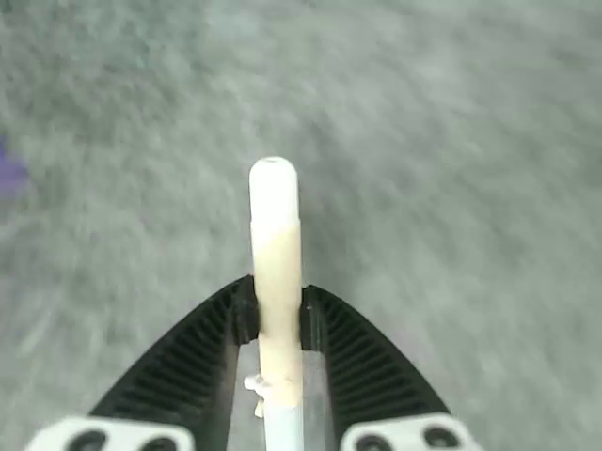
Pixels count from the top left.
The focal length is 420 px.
Estimate how far from the lens the spot at (426, 186) is. Reply in plain English.
=> Maybe 0.123 m.
Does the camera see the spot at (331, 316) at a greater distance than the spot at (32, 265)?
=> Nope
I need to know: is the spot at (524, 307) nearer the camera than the spot at (240, 25) is?
=> Nope
Estimate the distance that separates the spot at (426, 186) and the cream pen at (275, 217). Reply in plain English.
=> The distance is about 0.046 m.
So how far away from us is the cream pen at (275, 217) in this picture? Reply in plain English.
=> Roughly 0.109 m from the viewpoint.
